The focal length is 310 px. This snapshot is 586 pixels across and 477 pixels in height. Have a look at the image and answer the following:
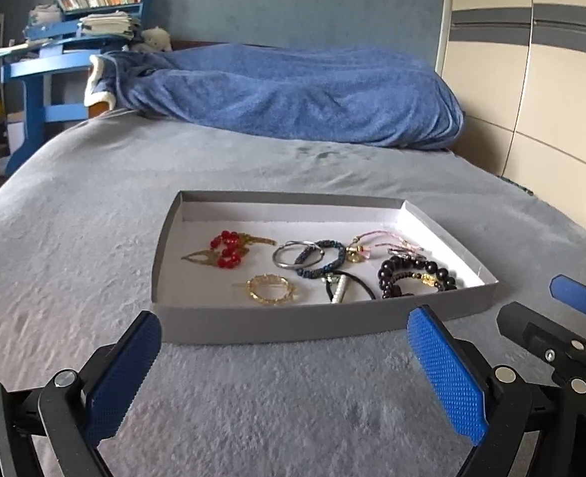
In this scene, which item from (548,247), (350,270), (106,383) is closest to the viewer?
(106,383)

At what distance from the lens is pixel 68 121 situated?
1.345 m

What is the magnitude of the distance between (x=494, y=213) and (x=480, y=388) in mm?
614

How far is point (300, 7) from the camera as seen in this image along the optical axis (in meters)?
1.442

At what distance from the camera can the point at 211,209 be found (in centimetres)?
34.2

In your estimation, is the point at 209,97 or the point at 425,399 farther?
the point at 209,97

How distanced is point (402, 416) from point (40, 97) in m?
2.140

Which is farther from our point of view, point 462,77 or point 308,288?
point 462,77

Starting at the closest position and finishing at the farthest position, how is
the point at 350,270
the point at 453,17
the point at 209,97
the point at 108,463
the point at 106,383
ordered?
the point at 106,383 → the point at 108,463 → the point at 350,270 → the point at 209,97 → the point at 453,17

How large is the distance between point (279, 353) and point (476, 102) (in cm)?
195.2

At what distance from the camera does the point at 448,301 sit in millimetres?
227

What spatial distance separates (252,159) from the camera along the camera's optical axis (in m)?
0.603

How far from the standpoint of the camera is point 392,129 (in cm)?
98.2

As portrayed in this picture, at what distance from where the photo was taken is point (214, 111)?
928 mm

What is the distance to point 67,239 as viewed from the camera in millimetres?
263

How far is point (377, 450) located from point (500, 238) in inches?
16.87

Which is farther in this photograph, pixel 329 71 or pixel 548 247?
pixel 329 71

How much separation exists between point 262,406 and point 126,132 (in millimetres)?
760

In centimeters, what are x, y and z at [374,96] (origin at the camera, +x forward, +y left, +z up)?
(101.3, -29.9, 51.3)

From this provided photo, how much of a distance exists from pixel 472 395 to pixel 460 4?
2.423 meters

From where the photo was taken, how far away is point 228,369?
0.592 ft

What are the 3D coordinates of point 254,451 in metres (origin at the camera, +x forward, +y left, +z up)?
(0.133, 0.019, -0.112)

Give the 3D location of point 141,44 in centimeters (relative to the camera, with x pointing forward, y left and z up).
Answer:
(125.4, 80.3, 102.3)
